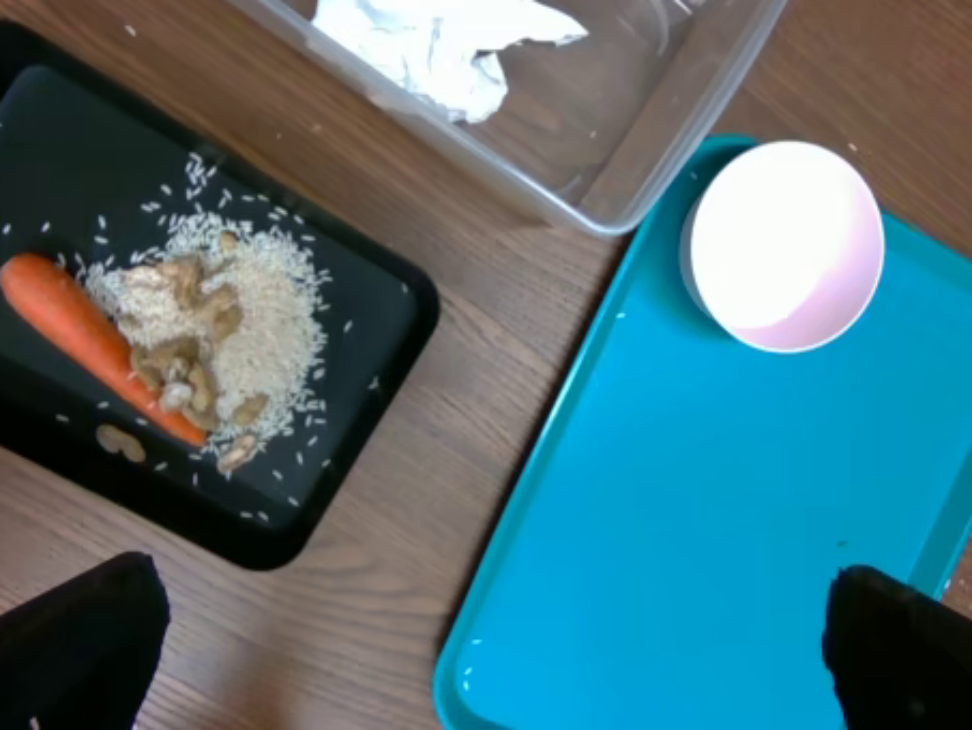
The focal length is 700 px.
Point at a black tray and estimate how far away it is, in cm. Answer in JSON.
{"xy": [74, 157], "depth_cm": 37.4}
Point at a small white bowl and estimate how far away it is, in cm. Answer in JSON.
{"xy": [784, 243], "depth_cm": 43.2}
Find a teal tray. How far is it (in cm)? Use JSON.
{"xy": [741, 469], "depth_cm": 45.5}
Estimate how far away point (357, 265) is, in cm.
40.4
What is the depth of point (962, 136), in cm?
46.6
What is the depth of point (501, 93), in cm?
38.5
